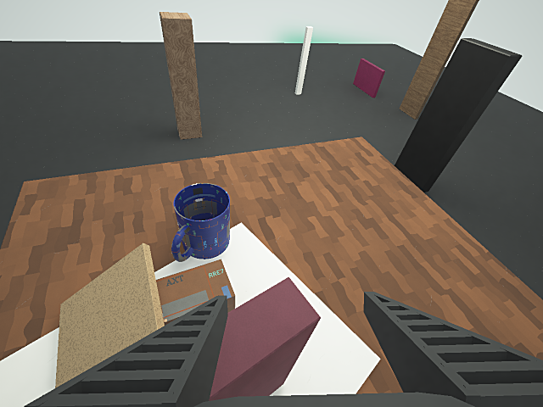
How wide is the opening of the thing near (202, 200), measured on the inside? 7 cm.
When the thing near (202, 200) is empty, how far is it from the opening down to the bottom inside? 8 cm.
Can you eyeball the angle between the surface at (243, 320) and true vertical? 90°.
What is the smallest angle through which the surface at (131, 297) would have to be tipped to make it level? 33°.
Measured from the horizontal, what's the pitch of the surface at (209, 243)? 89°.
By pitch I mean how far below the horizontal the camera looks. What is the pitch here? 44°.
